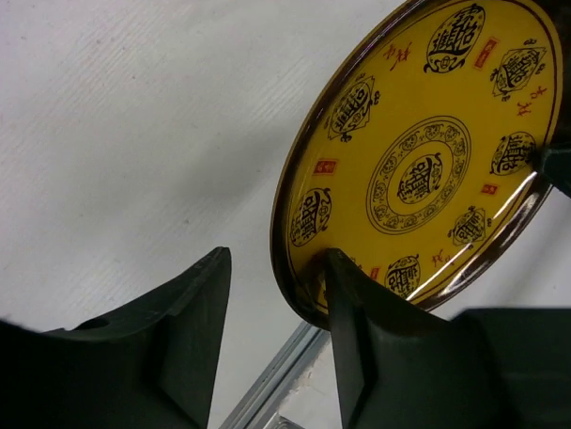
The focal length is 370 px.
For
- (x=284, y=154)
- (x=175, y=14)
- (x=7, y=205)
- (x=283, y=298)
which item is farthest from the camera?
(x=283, y=298)

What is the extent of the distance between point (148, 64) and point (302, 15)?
0.460ft

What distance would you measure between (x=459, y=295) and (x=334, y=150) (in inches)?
17.26

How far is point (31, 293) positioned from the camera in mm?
271

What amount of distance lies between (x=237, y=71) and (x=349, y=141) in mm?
211

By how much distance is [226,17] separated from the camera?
29.3cm

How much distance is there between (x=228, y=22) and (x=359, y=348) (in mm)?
290

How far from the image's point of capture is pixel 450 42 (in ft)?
0.403

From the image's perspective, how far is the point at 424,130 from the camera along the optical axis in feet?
0.472

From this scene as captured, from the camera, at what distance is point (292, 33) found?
31.9 centimetres

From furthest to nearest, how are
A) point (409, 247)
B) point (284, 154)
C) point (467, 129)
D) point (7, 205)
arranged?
point (284, 154), point (7, 205), point (409, 247), point (467, 129)

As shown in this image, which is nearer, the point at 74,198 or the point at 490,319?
the point at 490,319

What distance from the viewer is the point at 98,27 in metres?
0.257

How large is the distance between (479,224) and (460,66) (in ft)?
0.295

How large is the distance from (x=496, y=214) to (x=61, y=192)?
0.285 m

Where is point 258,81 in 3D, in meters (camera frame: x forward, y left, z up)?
(0.315, 0.023, 0.114)

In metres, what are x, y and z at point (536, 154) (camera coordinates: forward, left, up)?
(0.176, -0.123, 0.029)

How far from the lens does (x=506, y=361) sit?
0.032m

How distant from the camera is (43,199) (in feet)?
0.864

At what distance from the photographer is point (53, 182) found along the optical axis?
0.865 feet

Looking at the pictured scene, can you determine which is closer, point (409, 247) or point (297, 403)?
point (409, 247)

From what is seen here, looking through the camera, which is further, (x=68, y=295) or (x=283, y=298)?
(x=283, y=298)

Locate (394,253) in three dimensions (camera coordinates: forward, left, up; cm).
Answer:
(17.5, -5.2, -1.9)
